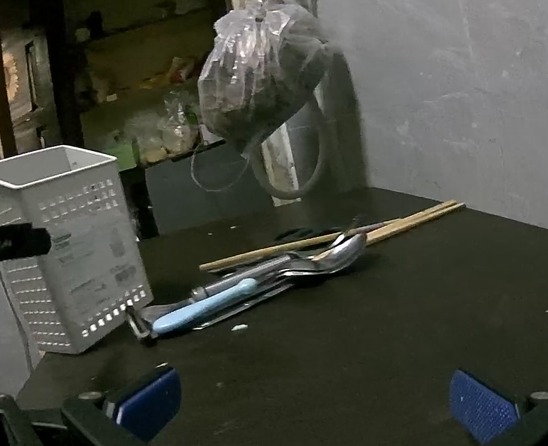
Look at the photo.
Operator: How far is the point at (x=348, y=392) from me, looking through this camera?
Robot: 19.0 cm
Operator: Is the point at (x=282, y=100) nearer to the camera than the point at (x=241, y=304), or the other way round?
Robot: the point at (x=241, y=304)
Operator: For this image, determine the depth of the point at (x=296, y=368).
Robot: 22.5 cm
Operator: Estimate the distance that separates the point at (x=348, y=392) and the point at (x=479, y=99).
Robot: 36.8 cm
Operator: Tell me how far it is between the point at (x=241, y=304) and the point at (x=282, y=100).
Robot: 47.3 cm
